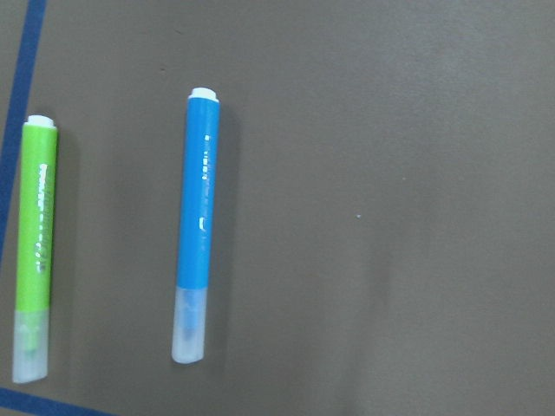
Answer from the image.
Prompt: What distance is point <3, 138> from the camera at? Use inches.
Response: Maybe 8.4 in.

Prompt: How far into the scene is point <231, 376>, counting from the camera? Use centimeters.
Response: Roughly 20.3 cm from the viewpoint.

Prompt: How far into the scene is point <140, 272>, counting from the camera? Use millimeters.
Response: About 207 mm.

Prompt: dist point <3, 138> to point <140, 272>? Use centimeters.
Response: Straight line: 10.3 cm.

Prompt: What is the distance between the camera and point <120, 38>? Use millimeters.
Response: It's 210 mm away.

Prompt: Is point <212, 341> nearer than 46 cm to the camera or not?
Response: yes

